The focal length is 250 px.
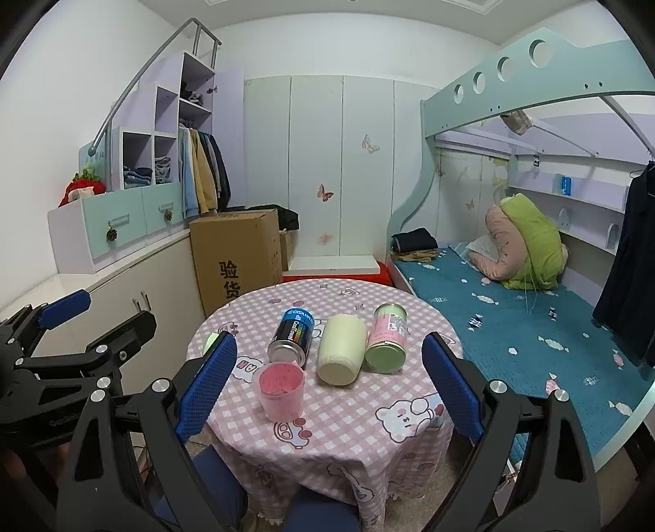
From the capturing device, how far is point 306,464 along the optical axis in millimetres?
245

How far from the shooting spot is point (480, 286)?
4.267 feet

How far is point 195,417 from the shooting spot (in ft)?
0.225

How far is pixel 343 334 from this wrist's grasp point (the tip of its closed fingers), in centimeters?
26.5

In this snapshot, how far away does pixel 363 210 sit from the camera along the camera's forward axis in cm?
189.0

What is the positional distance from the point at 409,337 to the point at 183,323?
3.802ft

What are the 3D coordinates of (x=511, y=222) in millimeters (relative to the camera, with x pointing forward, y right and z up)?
(1290, 1178, 277)

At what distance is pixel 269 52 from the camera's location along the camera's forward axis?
4.683 feet

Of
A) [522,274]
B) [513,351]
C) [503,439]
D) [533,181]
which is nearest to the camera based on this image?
[503,439]

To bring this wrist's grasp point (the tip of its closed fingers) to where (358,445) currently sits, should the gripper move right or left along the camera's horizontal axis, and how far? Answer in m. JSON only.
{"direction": "right", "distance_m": 0.037}

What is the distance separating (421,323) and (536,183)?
71.70 inches

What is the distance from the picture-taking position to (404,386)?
355 millimetres

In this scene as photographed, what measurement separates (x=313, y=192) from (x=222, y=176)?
0.686 metres

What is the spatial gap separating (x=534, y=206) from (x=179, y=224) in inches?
88.23

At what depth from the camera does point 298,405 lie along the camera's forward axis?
293 mm

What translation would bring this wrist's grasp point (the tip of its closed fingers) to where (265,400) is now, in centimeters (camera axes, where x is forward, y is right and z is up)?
(14.8, -7.9, -13.1)

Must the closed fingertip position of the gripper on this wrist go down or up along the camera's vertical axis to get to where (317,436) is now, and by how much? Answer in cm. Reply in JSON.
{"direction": "down", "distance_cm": 18.3}

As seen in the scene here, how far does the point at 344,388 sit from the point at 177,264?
3.646ft

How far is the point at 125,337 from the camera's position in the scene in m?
0.098

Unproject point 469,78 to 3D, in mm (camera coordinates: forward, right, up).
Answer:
(863, 723, 954)

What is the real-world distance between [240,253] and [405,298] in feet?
2.965

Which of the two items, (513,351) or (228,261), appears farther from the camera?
(228,261)

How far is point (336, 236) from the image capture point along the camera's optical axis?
1.960 meters

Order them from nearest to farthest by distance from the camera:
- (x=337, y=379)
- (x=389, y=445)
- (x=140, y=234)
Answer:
1. (x=389, y=445)
2. (x=337, y=379)
3. (x=140, y=234)

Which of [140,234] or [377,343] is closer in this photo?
[377,343]

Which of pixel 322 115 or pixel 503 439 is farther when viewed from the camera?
pixel 322 115

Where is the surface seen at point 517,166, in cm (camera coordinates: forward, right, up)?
(163.7, 168.3, 88.3)
